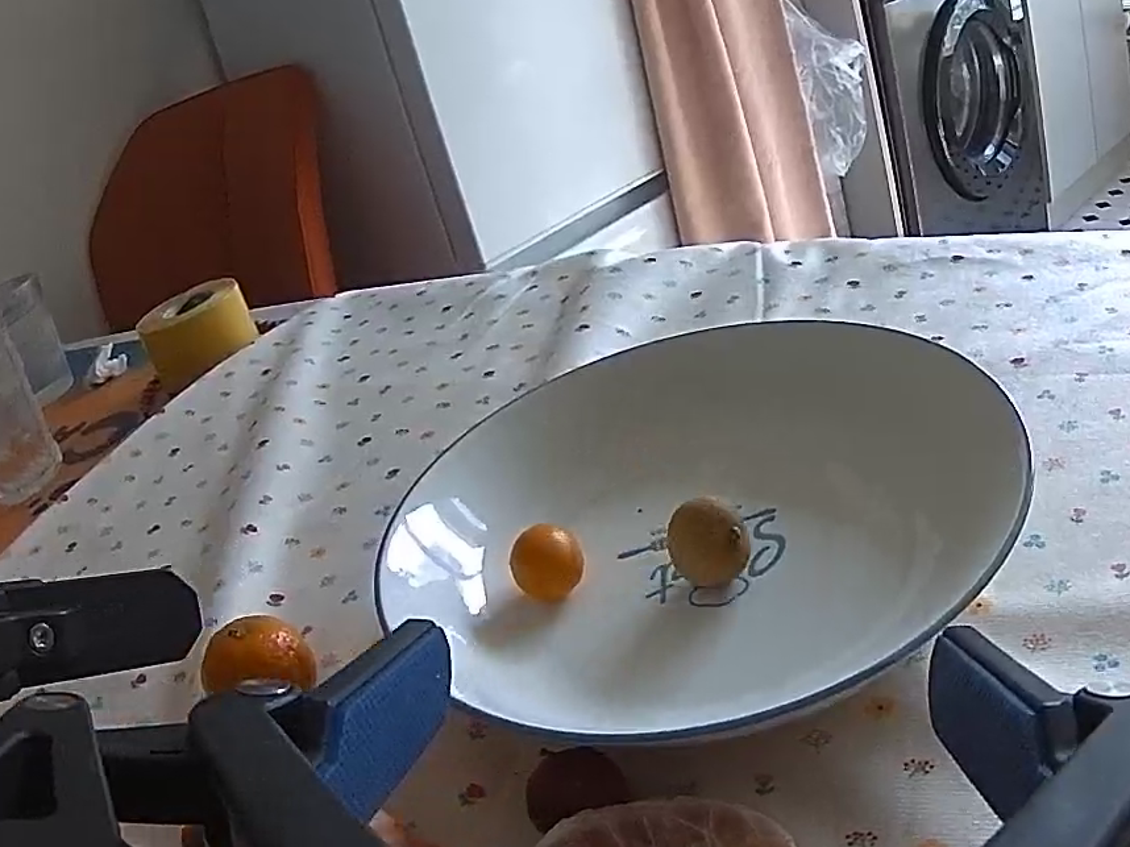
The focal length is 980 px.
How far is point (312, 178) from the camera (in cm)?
111.3
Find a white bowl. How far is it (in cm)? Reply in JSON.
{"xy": [871, 463], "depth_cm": 33.2}
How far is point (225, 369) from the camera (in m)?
0.57
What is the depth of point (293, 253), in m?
1.11
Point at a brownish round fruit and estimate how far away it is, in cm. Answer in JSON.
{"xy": [710, 546], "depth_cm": 29.7}
